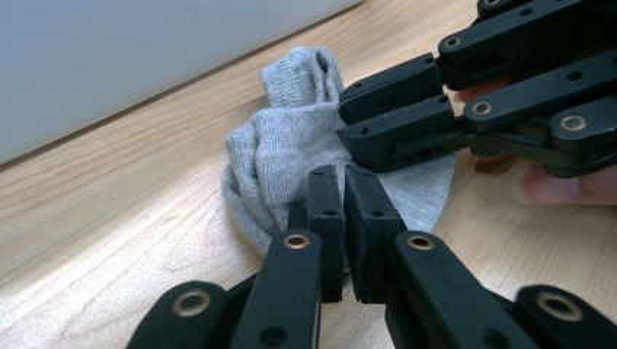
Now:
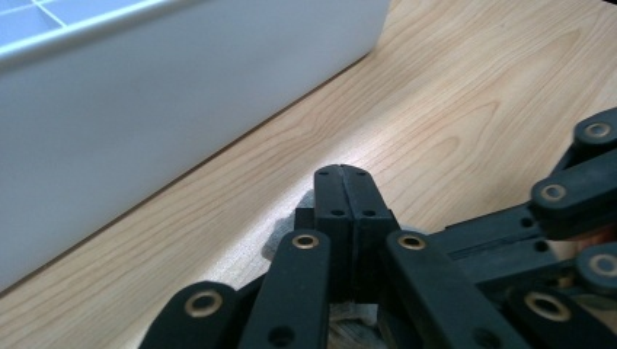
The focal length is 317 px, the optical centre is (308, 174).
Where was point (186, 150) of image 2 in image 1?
[181, 59]
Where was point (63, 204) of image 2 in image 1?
[53, 86]
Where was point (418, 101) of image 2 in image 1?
[408, 49]
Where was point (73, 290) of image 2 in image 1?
[59, 180]
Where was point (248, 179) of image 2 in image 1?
[240, 99]
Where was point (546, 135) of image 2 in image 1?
hidden
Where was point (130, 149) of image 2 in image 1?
[125, 40]
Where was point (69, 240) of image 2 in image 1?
[55, 131]
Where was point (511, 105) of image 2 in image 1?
hidden
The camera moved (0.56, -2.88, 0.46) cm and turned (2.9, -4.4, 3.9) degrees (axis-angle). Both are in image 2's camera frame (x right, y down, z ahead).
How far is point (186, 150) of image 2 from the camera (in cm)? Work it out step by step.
Match in image 1: (181, 59)
Lens distortion: small
Without the rotation = (181, 59) rotated by (-2.9, 4.4, -3.9) degrees = (204, 87)
Parallax in y = 87 − 150 = -63 px
Pixels from centre = 87 − 174 = -87 px
Depth = (focal length × move down − pixels from centre × move ahead) / parallax = (317 × (-2.88) − (-87) × 0.46) / (-63) = (-912.96 − (-40.02)) / (-63) = -872.94 / (-63) = 13.9 cm
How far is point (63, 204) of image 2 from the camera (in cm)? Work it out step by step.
Match in image 1: (53, 86)
Lens distortion: small
Without the rotation = (53, 86) rotated by (-2.9, 4.4, -3.9) degrees = (89, 123)
Parallax in y = 123 − 204 = -81 px
Pixels from centre = 123 − 174 = -51 px
Depth = (focal length × move down − pixels from centre × move ahead) / parallax = (317 × (-2.88) − (-51) × 0.46) / (-81) = (-912.96 − (-23.46)) / (-81) = -889.5 / (-81) = 11.0 cm
